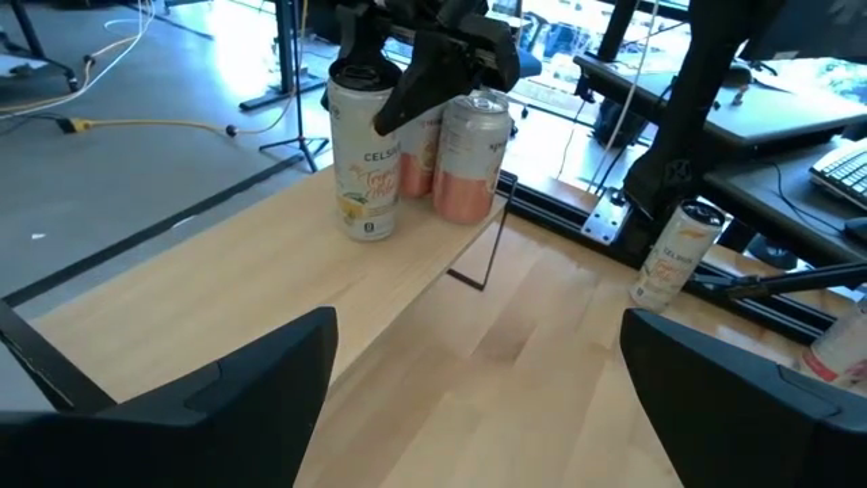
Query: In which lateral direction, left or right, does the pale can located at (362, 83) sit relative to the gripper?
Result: left
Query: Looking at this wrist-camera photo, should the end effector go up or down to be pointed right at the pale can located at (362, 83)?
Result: up
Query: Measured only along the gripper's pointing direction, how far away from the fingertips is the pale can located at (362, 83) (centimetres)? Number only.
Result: 25.3
